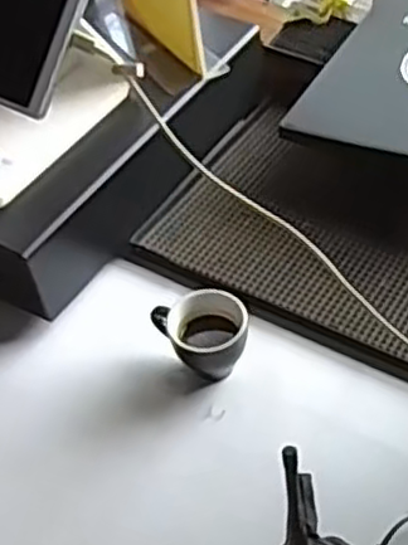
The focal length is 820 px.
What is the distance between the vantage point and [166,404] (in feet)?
2.191

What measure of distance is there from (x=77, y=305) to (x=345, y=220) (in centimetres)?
25.9

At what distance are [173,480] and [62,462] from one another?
3.37 inches

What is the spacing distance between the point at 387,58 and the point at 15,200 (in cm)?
38.9

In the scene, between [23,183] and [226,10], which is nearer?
[23,183]

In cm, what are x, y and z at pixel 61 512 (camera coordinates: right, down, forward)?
(-10.6, 17.7, 60.2)

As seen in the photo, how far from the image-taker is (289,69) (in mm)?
923

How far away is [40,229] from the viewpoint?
2.288ft

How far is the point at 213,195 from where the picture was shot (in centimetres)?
80.2

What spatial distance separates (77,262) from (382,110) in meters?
0.316

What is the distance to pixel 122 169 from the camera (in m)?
0.754

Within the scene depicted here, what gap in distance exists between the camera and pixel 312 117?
0.796 m

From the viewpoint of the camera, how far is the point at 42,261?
0.698 meters

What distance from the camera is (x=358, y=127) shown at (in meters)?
0.781

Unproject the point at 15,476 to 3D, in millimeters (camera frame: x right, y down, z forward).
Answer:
(-142, 155, 627)

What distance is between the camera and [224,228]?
79.8 cm

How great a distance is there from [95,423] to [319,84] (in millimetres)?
402

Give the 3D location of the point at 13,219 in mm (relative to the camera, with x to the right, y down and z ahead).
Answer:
(-152, -39, 706)

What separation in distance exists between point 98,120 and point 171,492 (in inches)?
13.60
